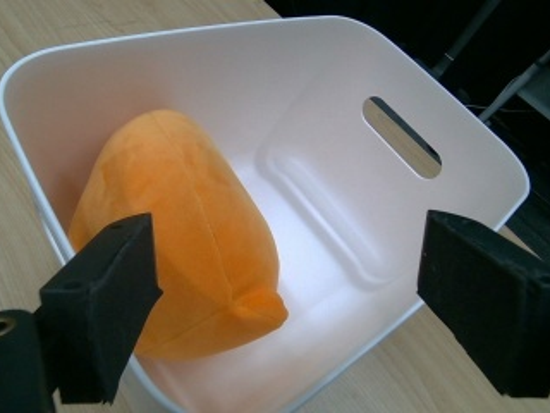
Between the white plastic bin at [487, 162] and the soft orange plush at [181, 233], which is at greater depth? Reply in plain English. The white plastic bin is farther.
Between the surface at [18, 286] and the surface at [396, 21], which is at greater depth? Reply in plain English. The surface at [396, 21] is farther.
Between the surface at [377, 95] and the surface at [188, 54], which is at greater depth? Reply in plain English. The surface at [377, 95] is farther.
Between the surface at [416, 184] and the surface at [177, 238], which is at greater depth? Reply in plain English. The surface at [416, 184] is farther.
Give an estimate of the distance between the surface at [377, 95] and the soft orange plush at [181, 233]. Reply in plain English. They're about 0.21 meters apart.
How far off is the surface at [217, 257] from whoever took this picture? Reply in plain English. Roughly 0.16 meters.
